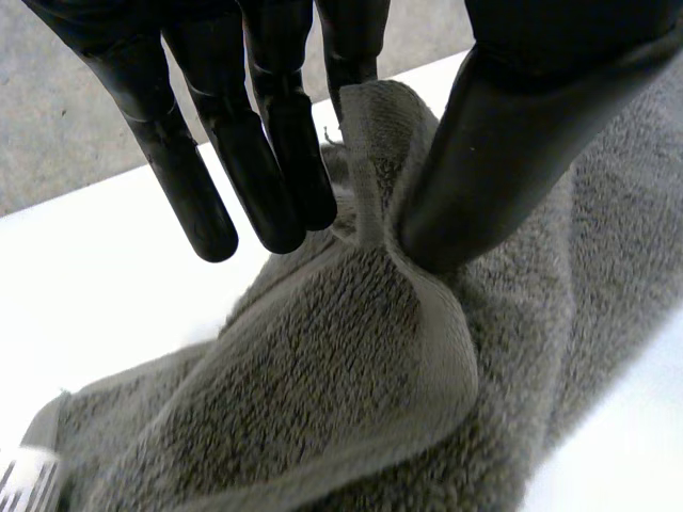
**Question:** Tell me the distance from the viewpoint to the point at 20,32. Give it in inches.
**Answer:** 20.3

**Question:** Does the point at 431,31 appear deeper in the image than the point at 49,86?
**Answer:** yes

**Question:** How far away does the point at 88,143 sit from the point where this was shot? Give it in inches.
**Answer:** 23.1

**Question:** Compute the depth of the point at 66,129 in camera coordinates. Give it in inches.
**Answer:** 22.4

**Question:** Camera distance of the point at 0,185? Give it in inches.
**Answer:** 22.1

**Question:** the depth at the point at 46,174? Give it in inches.
**Answer:** 22.8

